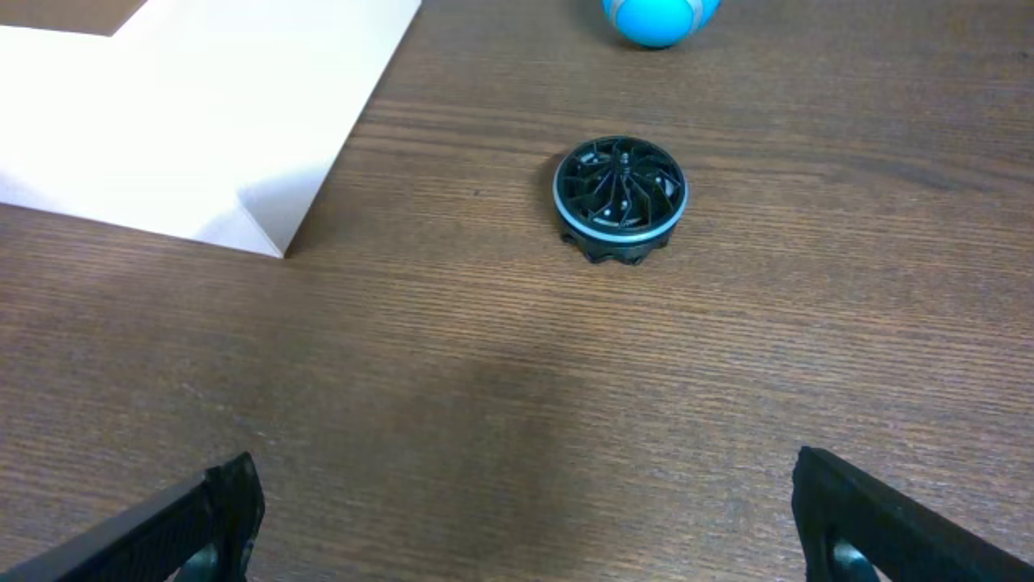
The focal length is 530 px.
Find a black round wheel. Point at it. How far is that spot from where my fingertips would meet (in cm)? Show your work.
Where the fingertips would meet: at (511, 481), depth ≈ 9.5 cm
Black round wheel: at (622, 198), depth ≈ 20.4 cm
Ahead = object depth - fingertip depth = 20.4 - 9.5 = 10.9 cm
Right of the fingertips ≈ 4.3 cm
Down from the fingertips ≈ -7.0 cm
Total distance = √(ahead² + right² + down²) = √(10.9² + 4.3² + (-7.0)²) = 13.6 cm
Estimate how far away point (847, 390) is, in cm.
18.5
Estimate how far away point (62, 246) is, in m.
0.241
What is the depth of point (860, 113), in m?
0.250
